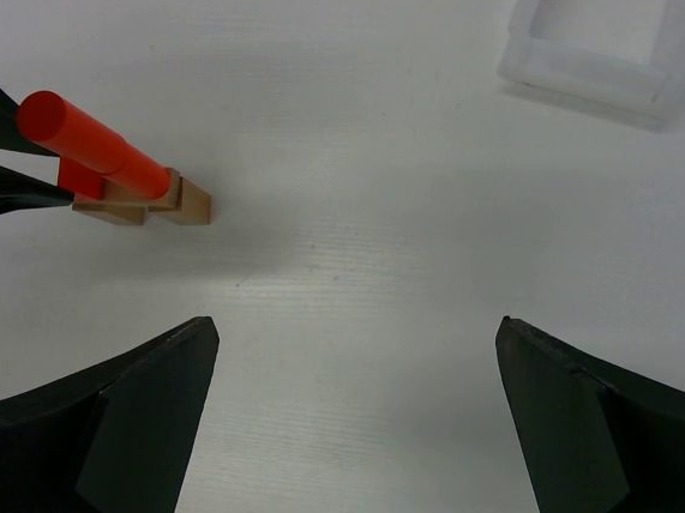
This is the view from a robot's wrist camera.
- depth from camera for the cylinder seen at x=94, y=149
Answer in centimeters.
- Around 23.7 cm.
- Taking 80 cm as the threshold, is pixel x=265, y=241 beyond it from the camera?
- no
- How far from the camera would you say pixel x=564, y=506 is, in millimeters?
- That's 98 mm.
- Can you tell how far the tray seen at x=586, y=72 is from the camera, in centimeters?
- Around 31.5 cm.
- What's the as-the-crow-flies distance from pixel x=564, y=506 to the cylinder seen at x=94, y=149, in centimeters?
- About 24.5 cm.
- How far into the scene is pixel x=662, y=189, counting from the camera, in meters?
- 0.334 m or so.
